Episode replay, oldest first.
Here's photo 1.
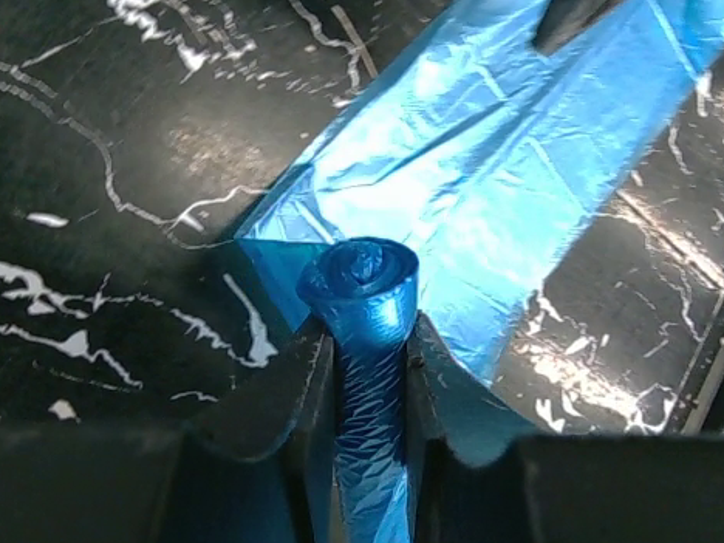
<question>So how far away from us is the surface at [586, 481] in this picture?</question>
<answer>~3.2 cm</answer>
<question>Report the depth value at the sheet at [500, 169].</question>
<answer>~24.7 cm</answer>
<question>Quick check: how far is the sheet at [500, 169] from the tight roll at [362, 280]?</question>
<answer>~14.2 cm</answer>
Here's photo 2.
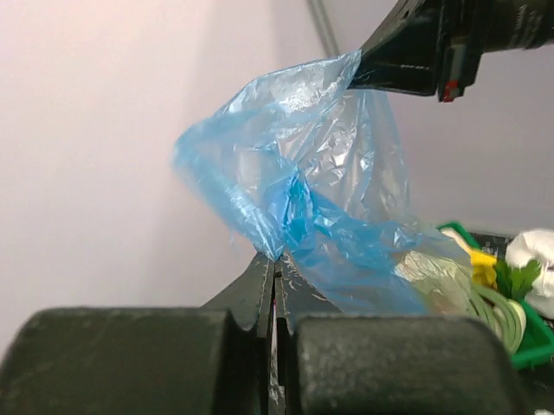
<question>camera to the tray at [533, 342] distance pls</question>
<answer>~59.7 cm</answer>
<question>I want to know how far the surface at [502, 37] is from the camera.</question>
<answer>~21.7 cm</answer>
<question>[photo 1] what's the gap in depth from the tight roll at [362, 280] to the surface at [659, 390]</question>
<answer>~17.7 cm</answer>
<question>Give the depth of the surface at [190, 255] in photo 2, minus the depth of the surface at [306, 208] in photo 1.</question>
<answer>45.8 cm</answer>
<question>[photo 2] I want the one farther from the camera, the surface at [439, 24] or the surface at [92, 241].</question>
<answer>The surface at [92, 241]</answer>
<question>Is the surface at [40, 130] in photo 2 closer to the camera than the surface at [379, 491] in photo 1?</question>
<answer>No</answer>
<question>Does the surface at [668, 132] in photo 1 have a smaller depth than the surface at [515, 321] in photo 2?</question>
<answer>Yes</answer>
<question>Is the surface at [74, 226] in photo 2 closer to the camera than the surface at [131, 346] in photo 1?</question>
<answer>No</answer>
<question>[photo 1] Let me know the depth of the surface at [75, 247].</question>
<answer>~18.7 cm</answer>
